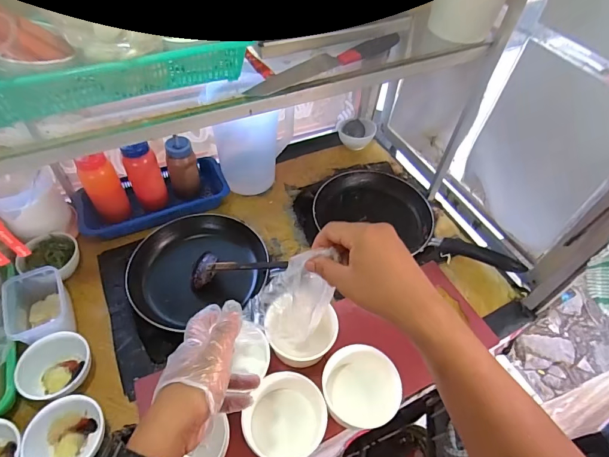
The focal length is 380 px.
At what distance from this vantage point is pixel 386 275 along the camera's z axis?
348 millimetres

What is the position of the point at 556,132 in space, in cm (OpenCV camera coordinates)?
(37.9, -14.4, 56.9)

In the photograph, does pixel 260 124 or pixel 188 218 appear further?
pixel 260 124

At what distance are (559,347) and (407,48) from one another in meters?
1.485

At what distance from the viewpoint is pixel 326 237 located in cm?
40.1

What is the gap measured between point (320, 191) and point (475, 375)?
0.518 meters

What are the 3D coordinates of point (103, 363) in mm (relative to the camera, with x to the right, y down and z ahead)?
(-309, 207, 580)

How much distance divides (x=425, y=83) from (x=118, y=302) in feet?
2.356

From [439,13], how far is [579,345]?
1.742 metres

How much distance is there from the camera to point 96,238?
70.2 cm

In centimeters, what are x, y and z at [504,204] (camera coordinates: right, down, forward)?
(36.5, -4.3, 68.9)

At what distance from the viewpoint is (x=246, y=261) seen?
68.7 centimetres

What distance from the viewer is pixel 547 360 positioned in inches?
62.77

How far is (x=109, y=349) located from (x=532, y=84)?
30.38 inches

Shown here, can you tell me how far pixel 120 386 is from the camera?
562 millimetres

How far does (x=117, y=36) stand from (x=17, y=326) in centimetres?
45.8

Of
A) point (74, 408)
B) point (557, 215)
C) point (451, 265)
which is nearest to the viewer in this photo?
point (74, 408)

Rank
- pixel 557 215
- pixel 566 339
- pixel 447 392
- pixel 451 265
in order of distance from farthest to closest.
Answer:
1. pixel 566 339
2. pixel 451 265
3. pixel 557 215
4. pixel 447 392

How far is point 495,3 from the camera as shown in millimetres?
524

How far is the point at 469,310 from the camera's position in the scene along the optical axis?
66.1 cm

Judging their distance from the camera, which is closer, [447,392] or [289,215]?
[447,392]

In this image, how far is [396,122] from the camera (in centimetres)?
87.6

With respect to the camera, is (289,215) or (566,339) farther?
(566,339)
